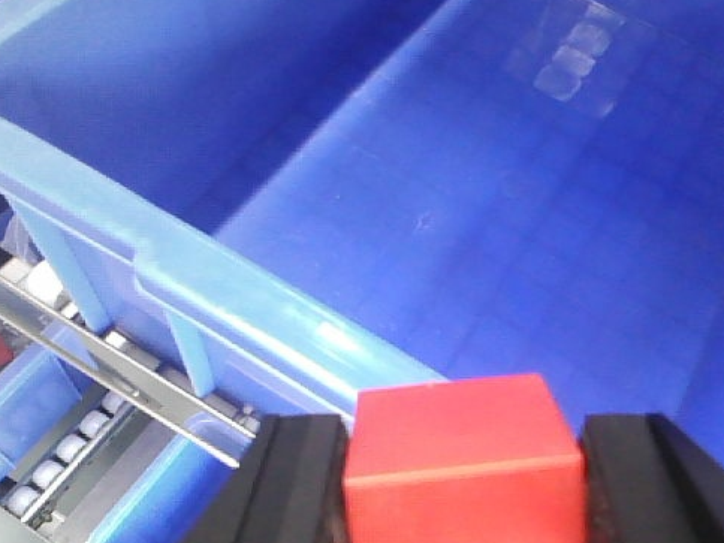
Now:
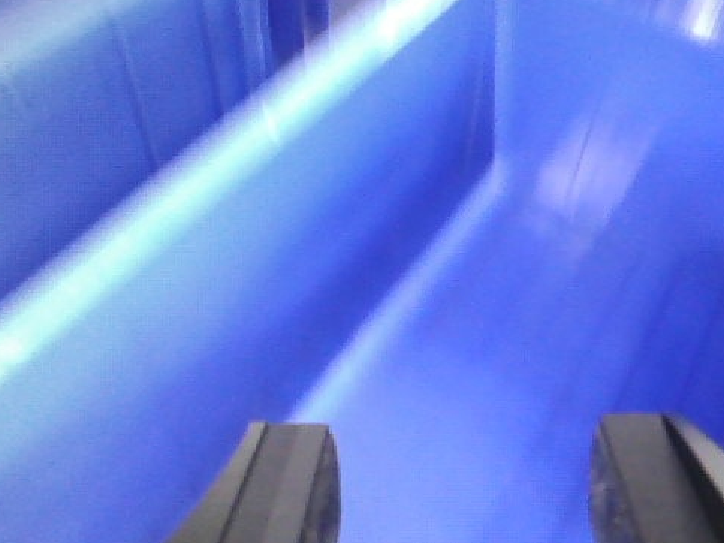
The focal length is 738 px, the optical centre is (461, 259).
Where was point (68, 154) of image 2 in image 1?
out of view
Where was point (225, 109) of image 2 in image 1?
out of view
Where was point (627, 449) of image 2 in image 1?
on the gripper
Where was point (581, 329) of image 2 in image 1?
[566, 86]
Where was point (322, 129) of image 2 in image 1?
out of view
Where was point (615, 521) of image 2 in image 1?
on the gripper
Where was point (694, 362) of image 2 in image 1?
[661, 119]
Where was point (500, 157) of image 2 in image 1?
out of view
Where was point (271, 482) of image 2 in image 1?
on the gripper
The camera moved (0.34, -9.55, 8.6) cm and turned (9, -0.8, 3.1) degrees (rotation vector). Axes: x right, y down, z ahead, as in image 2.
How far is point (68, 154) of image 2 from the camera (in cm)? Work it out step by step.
Match in image 1: out of view, so can't triangulate
Estimated depth: about 39.7 cm
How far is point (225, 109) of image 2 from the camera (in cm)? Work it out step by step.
Match in image 1: out of view, so can't triangulate
Estimated depth: about 49.7 cm
